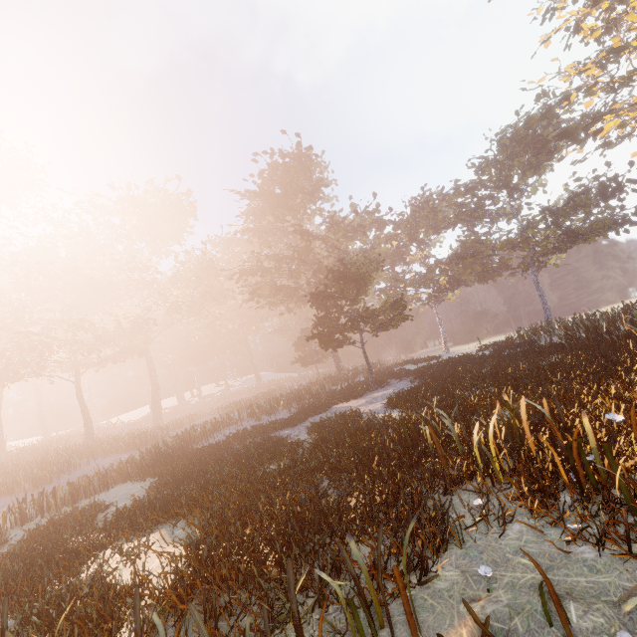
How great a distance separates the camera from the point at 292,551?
501 cm

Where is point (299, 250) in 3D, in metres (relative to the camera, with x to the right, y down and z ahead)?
(-1.95, -6.85, 31.98)

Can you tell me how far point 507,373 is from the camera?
41.0ft

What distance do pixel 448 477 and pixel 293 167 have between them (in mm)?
35373

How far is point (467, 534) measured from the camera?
4.43 m

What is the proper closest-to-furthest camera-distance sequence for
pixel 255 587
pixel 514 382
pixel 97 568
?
pixel 255 587 < pixel 97 568 < pixel 514 382

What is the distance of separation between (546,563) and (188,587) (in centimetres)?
523

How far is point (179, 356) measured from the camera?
65000mm

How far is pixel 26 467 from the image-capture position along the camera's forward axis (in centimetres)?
2870

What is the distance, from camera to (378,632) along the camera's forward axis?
10.8 feet

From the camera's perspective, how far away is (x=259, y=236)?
3875cm

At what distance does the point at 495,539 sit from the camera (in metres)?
4.17

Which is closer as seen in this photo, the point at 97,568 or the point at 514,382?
the point at 97,568

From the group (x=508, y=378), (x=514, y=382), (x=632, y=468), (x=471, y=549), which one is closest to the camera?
(x=471, y=549)

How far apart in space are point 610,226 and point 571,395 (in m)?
26.9

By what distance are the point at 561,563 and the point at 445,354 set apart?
28089 millimetres

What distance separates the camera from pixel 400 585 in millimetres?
2910

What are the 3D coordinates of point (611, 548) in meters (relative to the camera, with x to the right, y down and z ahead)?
(3.19, 2.51, 3.47)

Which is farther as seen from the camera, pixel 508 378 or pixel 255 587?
pixel 508 378

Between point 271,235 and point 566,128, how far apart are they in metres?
30.3

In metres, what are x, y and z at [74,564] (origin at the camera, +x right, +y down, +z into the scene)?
(-5.80, 5.85, 7.56)

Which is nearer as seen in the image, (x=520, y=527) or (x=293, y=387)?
(x=520, y=527)

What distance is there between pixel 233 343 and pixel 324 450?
63633mm
